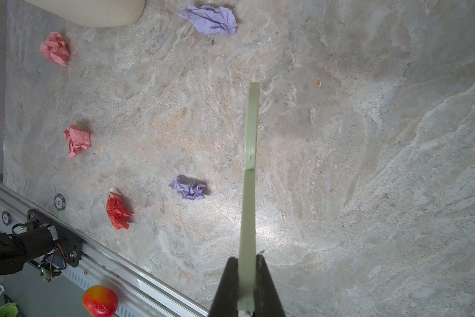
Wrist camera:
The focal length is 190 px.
Query: How long is the lavender scrap @ (210,19)? [cm] Round it. Spell it out.
Result: Nine centimetres
Query: The lavender scrap @ (210,19) vs the red scrap @ (118,211), which is nearer the lens?
Result: The lavender scrap
Query: Next: the metal rail or the marble table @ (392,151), which is closer to the camera?
Result: The marble table
Query: Say the depth of the red-yellow mango. [cm] Round it. Spell it out.
Result: Forty centimetres
Query: Range to the pink scrap @ (55,49)? [cm] Round it. Spell it out.
Result: Forty-one centimetres
